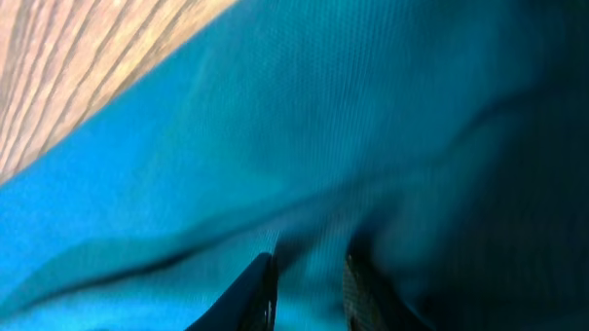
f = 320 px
### Required end-effector translation to the cloth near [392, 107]? [meters]
0.022 meters to the right / 0.048 meters up / 0.010 meters forward

